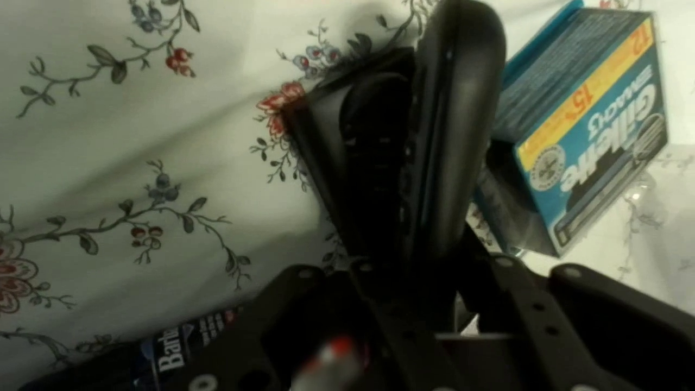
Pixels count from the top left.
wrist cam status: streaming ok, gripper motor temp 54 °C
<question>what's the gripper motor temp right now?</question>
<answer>The gripper motor is at 54 °C.</answer>
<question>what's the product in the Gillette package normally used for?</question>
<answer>shaving</answer>
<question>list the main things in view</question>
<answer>blue box, black handheld device, dark labelled container, floral cloth, black gripper</answer>
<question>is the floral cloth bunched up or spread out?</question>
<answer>mostly spread out</answer>
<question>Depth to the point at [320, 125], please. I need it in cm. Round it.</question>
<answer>15 cm</answer>
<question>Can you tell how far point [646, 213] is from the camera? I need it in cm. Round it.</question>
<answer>28 cm</answer>
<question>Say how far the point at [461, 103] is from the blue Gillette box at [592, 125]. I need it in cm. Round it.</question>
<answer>9 cm</answer>
